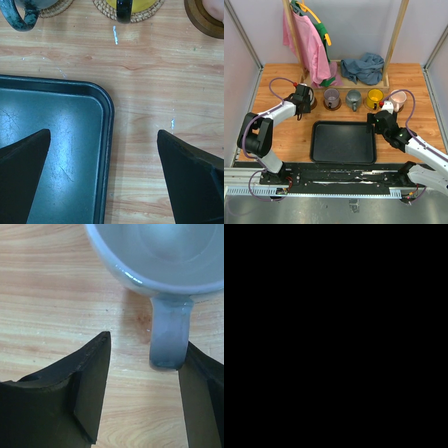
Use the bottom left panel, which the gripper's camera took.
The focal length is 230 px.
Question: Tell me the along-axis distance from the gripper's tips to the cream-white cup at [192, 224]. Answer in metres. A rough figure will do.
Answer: About 0.06 m

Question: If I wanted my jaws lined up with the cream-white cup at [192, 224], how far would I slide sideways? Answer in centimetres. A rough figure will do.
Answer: Right: 3 cm

